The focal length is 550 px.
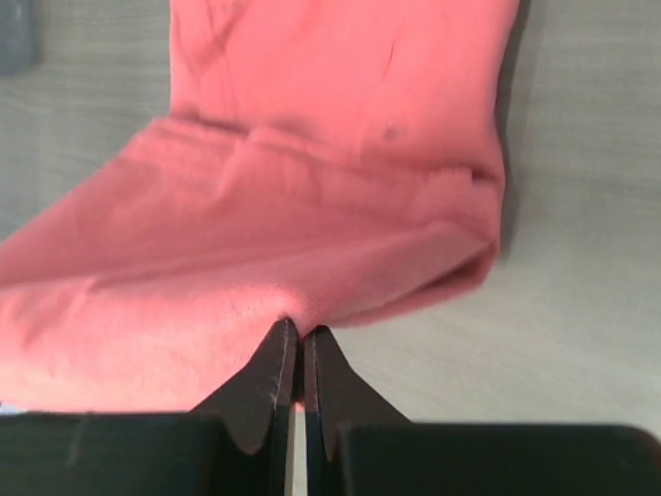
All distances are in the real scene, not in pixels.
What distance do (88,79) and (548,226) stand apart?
39.5cm

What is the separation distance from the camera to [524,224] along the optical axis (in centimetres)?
26.2

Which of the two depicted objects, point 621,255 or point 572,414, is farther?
point 572,414

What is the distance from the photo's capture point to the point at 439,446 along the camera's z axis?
0.110 ft

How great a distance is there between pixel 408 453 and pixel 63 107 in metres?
0.545

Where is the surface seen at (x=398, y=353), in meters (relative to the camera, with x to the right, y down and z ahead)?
(0.039, 0.061, 0.318)

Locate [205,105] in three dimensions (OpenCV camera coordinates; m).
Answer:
(-0.084, -0.095, 0.367)

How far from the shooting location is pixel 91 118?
472 mm

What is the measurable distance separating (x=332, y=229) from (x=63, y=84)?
34.7cm

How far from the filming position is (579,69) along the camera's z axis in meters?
0.237

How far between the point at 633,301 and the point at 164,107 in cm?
33.2

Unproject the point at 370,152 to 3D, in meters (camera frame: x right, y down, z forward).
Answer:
(0.021, -0.050, 0.291)

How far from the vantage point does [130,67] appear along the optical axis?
0.424m

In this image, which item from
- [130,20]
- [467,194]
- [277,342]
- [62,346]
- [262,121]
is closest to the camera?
[277,342]

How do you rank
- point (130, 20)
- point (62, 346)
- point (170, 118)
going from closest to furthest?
point (62, 346) → point (170, 118) → point (130, 20)

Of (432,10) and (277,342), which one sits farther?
(432,10)

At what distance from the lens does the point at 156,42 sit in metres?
0.402

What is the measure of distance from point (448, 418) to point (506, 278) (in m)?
0.089

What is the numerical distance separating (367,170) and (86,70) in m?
0.305

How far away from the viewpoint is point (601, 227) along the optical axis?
242 millimetres

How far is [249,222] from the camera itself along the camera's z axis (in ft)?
0.995

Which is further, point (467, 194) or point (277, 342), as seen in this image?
point (467, 194)

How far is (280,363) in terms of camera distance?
0.105 metres
